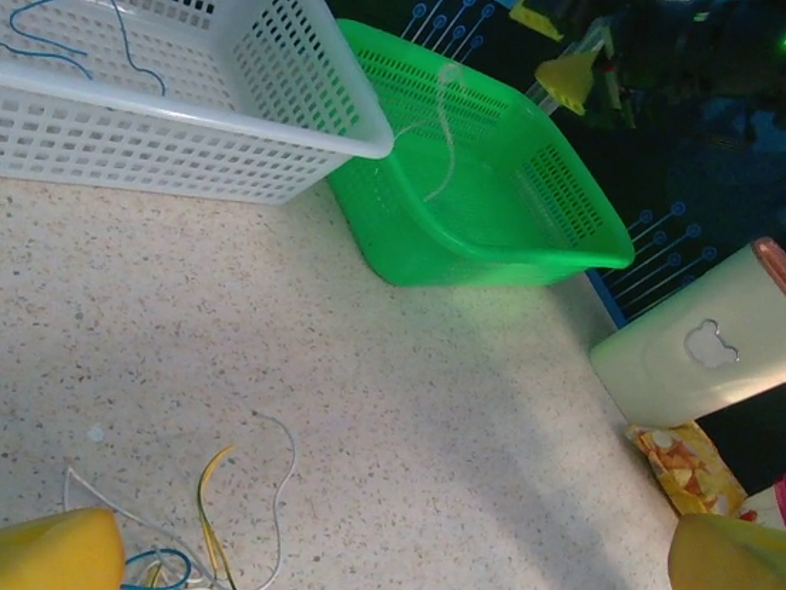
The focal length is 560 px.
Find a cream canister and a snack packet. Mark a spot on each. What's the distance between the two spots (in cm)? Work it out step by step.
Cream canister: at (706, 355), depth ≈ 54.6 cm
Snack packet: at (678, 453), depth ≈ 56.3 cm
Offset in the image plane ≈ 10.3 cm
Depth offset = 56.3 − 54.6 = 1.7 cm
Straight-line distance = √(offset in the image plane² + depth offset²) = √(10.3² + 1.7²) = 10.4 cm
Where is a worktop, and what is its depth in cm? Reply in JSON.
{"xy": [400, 411], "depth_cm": 41.8}
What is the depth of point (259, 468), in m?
0.326
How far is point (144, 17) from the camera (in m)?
0.462
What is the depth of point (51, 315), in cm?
30.0
